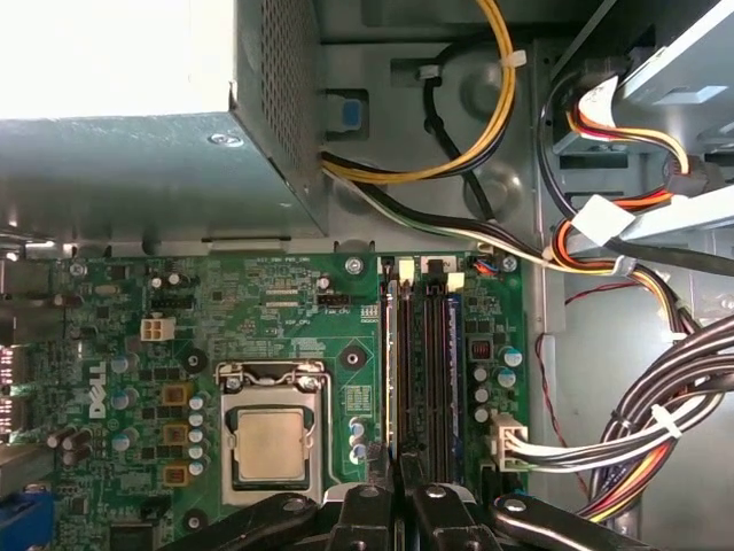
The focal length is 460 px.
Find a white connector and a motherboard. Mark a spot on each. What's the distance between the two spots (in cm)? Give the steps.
White connector: pixel (156, 330), depth: about 20.4 cm
Motherboard: pixel (200, 387), depth: about 21.4 cm
Gap across the image: about 3.2 cm
Depth gap = 21.4 - 20.4 = 1.0 cm
Straight-line distance = sqrt(gap across the image^2 + depth gap^2) = sqrt(3.2^2 + 1.0^2) = 3.4 cm
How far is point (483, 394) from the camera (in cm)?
20.1
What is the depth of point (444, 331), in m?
0.203
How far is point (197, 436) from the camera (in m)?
0.205
